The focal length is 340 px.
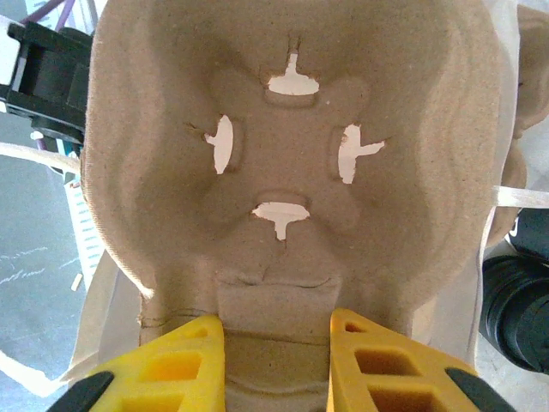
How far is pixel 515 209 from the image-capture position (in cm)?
28.2

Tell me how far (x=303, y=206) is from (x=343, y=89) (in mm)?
47

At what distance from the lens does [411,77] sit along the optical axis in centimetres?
10.2

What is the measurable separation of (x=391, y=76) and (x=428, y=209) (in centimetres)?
4.6

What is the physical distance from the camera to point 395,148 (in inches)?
4.29

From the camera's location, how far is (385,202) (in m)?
0.115

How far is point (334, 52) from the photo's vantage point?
119 mm

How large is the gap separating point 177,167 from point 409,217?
2.93 inches

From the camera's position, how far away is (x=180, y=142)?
107 mm

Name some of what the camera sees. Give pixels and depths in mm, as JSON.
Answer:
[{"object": "carrier", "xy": [429, 172], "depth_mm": 96}]

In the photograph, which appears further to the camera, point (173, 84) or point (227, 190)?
point (227, 190)

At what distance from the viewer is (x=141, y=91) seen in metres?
0.094

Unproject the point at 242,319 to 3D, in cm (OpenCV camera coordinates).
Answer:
(-0.8, 3.1, 9.4)

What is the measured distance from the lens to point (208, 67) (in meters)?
0.118

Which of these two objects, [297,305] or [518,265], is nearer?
[297,305]

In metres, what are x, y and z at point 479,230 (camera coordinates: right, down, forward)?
(0.056, 0.006, 0.089)

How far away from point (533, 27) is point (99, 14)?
465mm

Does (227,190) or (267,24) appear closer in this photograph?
(267,24)
